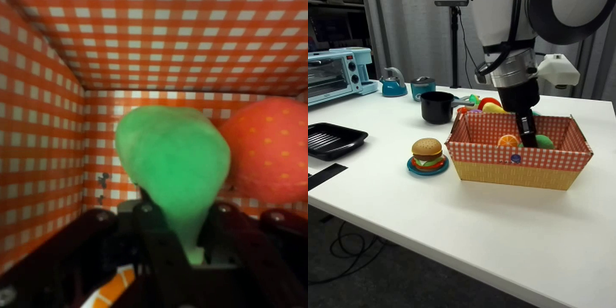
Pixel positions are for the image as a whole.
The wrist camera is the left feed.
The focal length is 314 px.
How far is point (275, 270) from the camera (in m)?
0.085
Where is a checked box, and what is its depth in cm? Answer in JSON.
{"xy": [21, 171], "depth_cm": 13.6}
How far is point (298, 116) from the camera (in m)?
0.144
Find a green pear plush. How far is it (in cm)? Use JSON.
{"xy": [175, 149], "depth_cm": 13.1}
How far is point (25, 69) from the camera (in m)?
0.132
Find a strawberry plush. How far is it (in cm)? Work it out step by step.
Location: (277, 154)
Edge pixels: (269, 98), (297, 201)
Span in pixels = √((297 - 269)² + (201 - 98)²) = 107 px
True span ≈ 5.1 cm
Distance from the camera = focal length × true span / span in pixels = 314 × 5.1 / 107 = 15.0 cm
